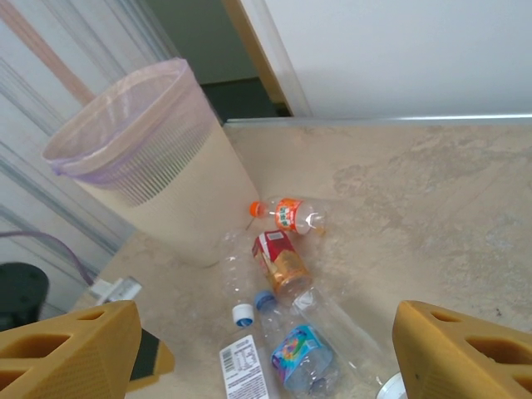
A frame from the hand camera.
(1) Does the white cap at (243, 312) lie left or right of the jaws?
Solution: left
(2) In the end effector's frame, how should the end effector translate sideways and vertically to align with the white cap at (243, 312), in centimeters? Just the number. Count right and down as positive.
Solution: (-3.4, 28.8)
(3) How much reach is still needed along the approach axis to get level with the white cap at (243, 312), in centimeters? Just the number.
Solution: 27.8
